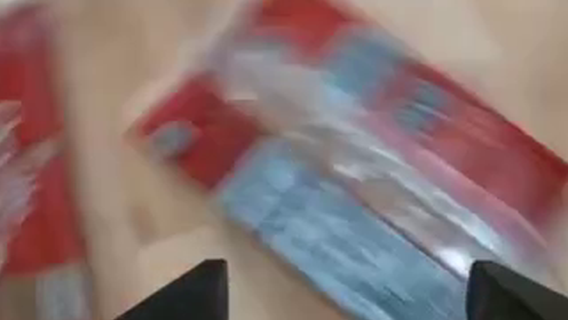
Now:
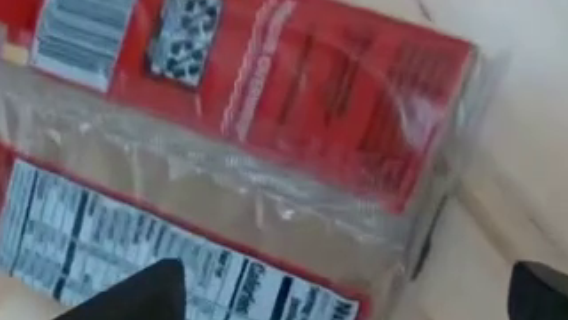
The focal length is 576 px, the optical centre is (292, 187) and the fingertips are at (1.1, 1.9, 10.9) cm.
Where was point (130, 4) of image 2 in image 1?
[391, 74]
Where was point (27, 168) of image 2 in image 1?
[271, 144]
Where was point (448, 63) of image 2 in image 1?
[560, 173]
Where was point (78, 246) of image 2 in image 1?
[286, 205]
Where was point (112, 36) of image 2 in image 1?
[373, 86]
